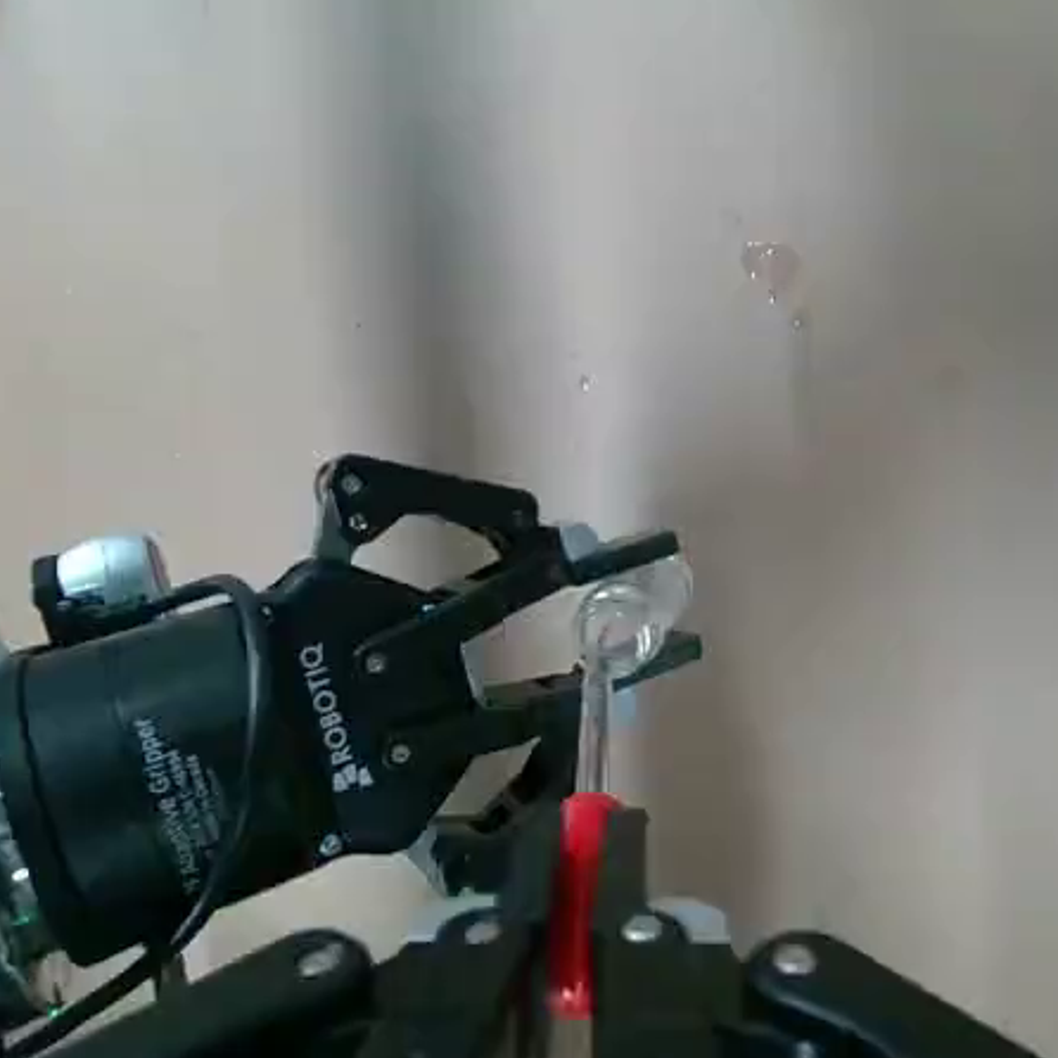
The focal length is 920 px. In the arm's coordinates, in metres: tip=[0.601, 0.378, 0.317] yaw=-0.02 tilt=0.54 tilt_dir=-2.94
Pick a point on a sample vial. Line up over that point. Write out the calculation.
Sample vial: at (629, 603)
Spot straight below the gripper: (972, 512)
Error right in the picture: about -0.040 m
Error up in the picture: about 0.015 m, ignoring height (the point only appears below the landing spot because of the viewpoint)
Picture right, in the arm's axes = (cos(yaw), sin(yaw)) = (cos(-0.02), sin(-0.02)) = (1.000, -0.020)
Picture up, in the arm's axes = (-sin(yaw), cos(yaw)) = (0.020, 1.000)
Move = error right * picture right + error up * picture up = -0.040 * (1.000, -0.020) + 0.015 * (0.020, 1.000) = (-0.040, 0.016) m
Goal = tip + move = (0.601, 0.378) + (-0.040, 0.016) = (0.561, 0.394) m
Length of the move = sqrt((-0.040)^2 + 0.016^2) = 0.043 m
Lined up already (within 0.02 m)? 0.043 >= 0.02, so no
